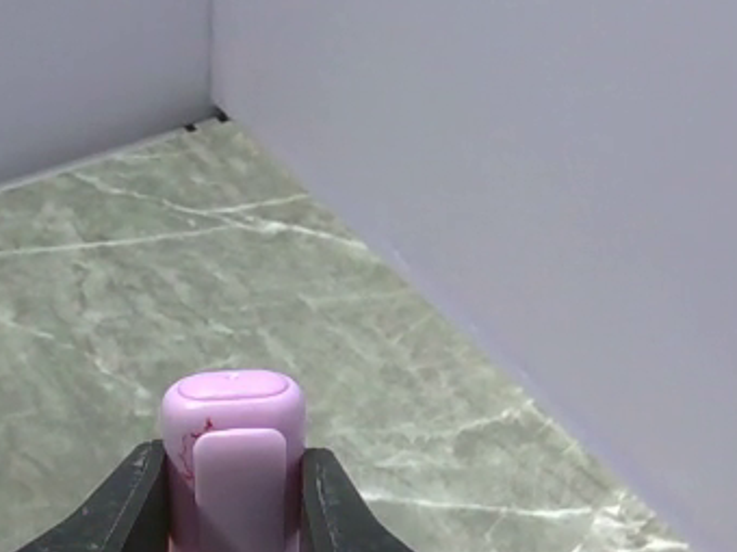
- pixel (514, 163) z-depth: 45.2 centimetres
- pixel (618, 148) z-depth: 39.5 centimetres
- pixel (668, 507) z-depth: 42.9 centimetres
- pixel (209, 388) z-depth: 13.8 centimetres
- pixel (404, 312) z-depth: 52.7 centimetres
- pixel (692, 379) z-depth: 40.0 centimetres
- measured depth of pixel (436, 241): 52.7 centimetres
